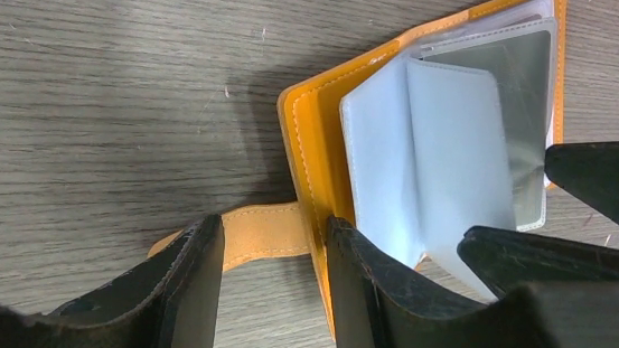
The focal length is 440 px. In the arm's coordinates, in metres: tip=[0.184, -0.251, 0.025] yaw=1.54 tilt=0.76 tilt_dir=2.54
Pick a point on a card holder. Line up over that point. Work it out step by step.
Card holder: pixel (422, 127)
Spot straight below the gripper: (263, 220)
Offset right in the picture ≈ 0.058 m
Offset up in the picture ≈ 0.032 m
Picture right, in the arm's axes = (cos(yaw), sin(yaw)) = (cos(1.54), sin(1.54)) = (0.031, 1.000)
Picture up, in the arm's axes = (-sin(yaw), cos(yaw)) = (-1.000, 0.031)
Move = offset right × picture right + offset up × picture up = 0.058 × (0.031, 1.000) + 0.032 × (-1.000, 0.031) = (-0.030, 0.059) m
Target = tip + move = (0.184, -0.251) + (-0.030, 0.059) = (0.154, -0.192) m
Distance to move = √((-0.030)² + 0.059²) = 0.066 m
Lined up before the move (within 0.02 m)? 0.066 ≥ 0.02, so no
